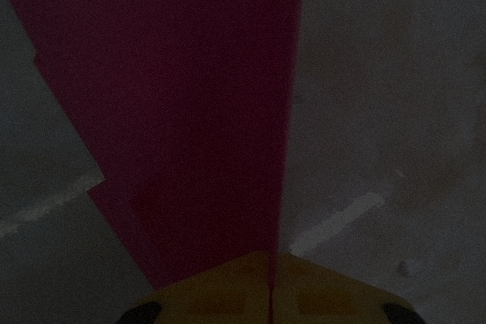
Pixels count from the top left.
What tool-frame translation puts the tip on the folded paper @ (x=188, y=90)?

2 cm left / 4 cm up / 2 cm forward.

